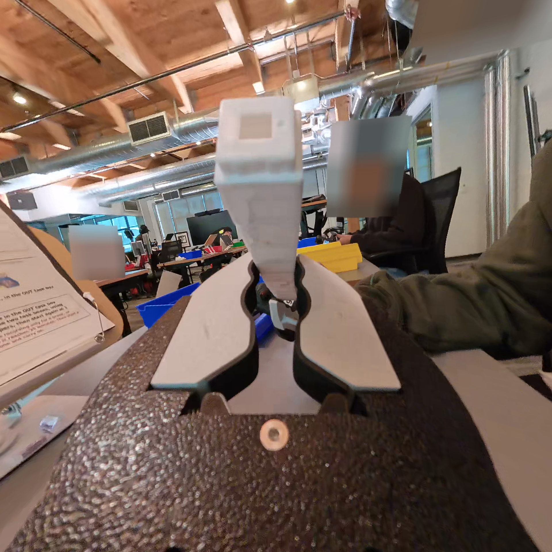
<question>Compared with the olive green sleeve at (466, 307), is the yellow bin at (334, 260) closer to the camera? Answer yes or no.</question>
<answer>no</answer>
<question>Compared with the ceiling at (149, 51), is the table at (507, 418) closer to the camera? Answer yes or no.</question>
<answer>yes</answer>
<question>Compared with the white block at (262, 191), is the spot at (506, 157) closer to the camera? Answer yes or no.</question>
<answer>no</answer>
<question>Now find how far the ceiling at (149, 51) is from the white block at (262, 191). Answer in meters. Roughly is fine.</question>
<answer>4.32</answer>
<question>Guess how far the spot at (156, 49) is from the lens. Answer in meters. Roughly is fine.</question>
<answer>2.98</answer>
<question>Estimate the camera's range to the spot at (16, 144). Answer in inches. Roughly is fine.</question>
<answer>175</answer>
